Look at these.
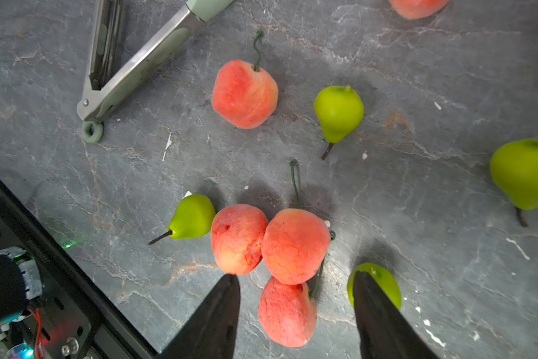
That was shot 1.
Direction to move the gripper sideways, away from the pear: left.
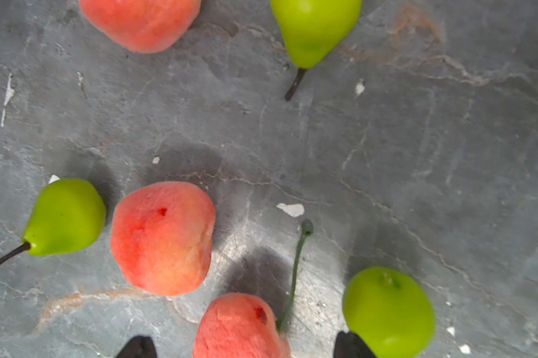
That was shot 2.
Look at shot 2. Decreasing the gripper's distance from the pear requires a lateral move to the right.
